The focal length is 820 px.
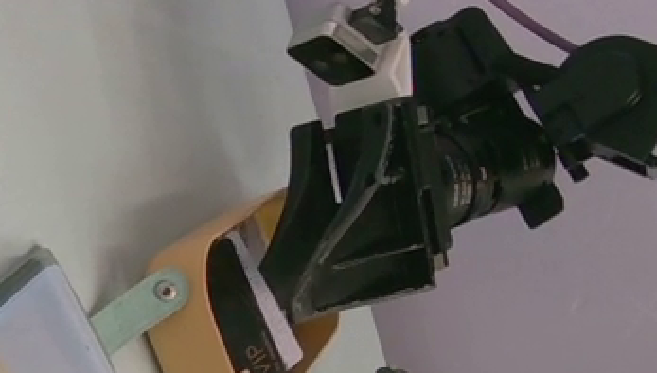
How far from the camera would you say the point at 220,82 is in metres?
0.595

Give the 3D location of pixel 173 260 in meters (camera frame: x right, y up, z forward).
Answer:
(-0.078, -0.037, 0.406)

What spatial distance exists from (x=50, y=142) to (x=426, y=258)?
0.202 m

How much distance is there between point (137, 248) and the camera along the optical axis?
16.70 inches

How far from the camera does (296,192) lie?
47.5cm

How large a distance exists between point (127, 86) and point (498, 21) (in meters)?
0.433

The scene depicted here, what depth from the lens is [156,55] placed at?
0.513 m

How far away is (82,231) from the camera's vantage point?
0.382m

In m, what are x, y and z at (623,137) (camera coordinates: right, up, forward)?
(0.152, 0.024, 0.481)

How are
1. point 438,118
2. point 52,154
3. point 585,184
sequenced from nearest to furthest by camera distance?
point 52,154 → point 438,118 → point 585,184

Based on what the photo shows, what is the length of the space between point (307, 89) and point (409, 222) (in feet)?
1.218

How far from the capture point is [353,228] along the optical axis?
17.00 inches

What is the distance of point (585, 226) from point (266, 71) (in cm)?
31.8

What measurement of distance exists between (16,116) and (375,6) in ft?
0.681

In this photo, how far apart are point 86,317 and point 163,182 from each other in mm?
148

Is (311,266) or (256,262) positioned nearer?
(311,266)

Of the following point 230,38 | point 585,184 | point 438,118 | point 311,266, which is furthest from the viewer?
point 585,184

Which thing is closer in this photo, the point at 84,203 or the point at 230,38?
the point at 84,203

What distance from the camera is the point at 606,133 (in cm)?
48.4

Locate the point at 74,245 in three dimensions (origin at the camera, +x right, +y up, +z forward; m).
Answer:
(-0.119, -0.027, 0.371)

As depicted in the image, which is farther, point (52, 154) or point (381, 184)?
point (381, 184)

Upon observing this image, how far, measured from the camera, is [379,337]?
0.769 metres

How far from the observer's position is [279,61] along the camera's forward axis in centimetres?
73.7
